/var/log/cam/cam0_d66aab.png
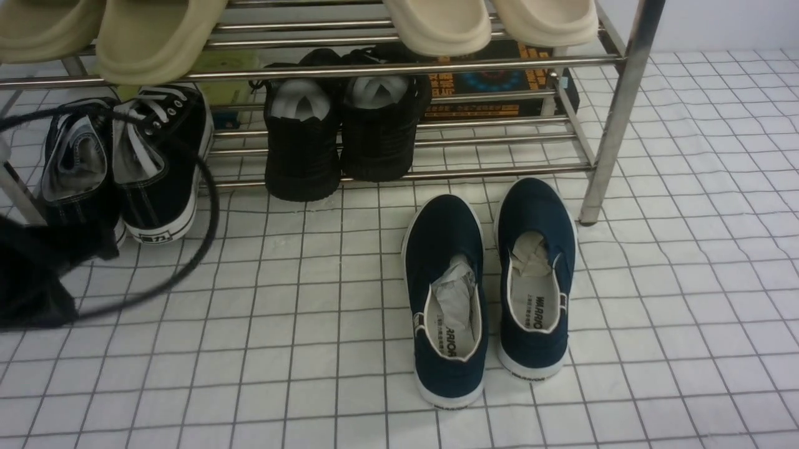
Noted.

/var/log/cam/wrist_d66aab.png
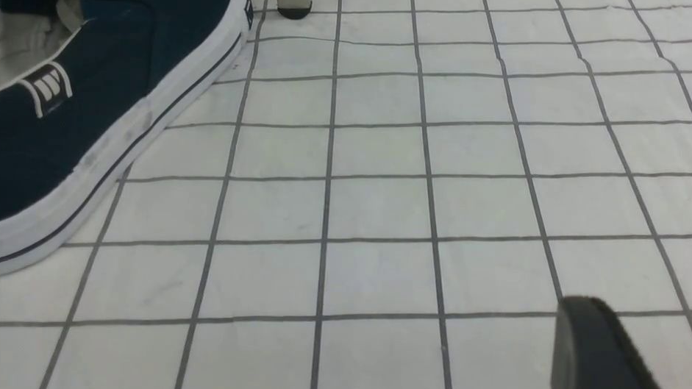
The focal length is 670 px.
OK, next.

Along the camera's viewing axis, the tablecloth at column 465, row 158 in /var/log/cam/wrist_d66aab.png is 38.1 centimetres out.
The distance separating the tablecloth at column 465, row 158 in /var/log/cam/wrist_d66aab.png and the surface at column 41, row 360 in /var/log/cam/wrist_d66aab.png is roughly 23.5 centimetres.
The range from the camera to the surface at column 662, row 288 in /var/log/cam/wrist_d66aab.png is 31.0 centimetres.
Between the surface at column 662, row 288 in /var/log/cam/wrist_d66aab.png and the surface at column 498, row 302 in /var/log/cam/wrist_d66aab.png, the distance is 7.9 centimetres.
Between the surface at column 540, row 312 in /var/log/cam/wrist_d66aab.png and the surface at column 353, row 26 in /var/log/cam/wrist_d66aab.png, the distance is 27.1 centimetres.
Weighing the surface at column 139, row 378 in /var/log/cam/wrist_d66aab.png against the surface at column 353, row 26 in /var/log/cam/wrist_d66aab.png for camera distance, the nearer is the surface at column 139, row 378 in /var/log/cam/wrist_d66aab.png.
